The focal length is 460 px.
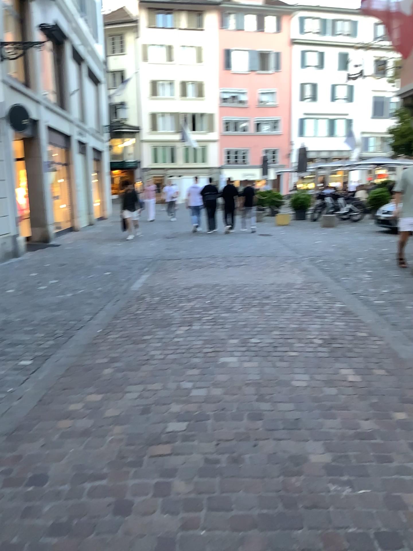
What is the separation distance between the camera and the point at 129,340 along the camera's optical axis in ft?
13.3

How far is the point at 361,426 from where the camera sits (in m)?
2.45

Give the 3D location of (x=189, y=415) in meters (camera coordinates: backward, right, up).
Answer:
(-2.62, -0.09, -0.83)

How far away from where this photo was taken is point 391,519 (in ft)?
5.81

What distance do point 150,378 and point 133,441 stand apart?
81 cm

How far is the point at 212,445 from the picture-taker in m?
2.30

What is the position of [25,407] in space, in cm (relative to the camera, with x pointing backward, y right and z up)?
(-288, -113, -86)

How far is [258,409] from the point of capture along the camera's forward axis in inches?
105

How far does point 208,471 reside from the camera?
208cm

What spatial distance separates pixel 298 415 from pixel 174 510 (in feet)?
3.26

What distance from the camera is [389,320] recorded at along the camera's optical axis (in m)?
4.40

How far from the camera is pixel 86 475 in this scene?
210 cm

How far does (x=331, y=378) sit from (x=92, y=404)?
5.12 feet

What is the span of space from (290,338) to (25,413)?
2.16 meters

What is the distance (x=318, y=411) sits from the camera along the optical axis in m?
2.62

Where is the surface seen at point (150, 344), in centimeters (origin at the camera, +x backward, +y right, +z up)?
(-389, -47, -64)

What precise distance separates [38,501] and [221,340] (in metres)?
2.19
